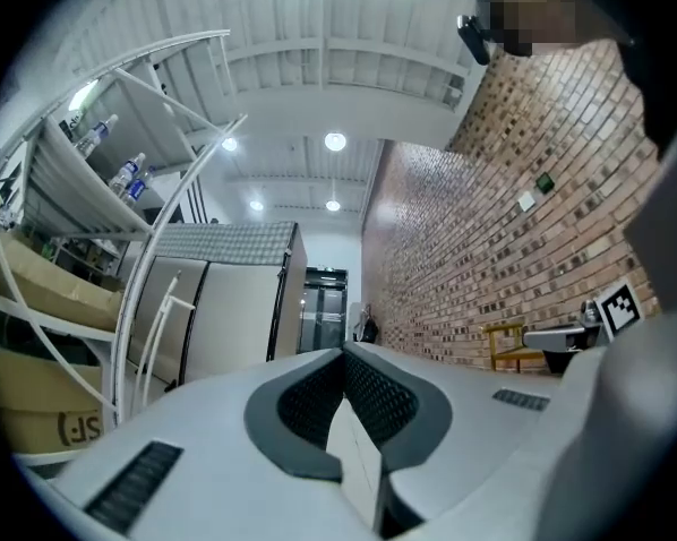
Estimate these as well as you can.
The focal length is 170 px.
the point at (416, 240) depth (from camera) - 7.1 ft.
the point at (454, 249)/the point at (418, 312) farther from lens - The point at (418, 312).
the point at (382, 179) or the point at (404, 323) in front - The point at (404, 323).
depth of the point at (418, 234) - 6.8 ft.
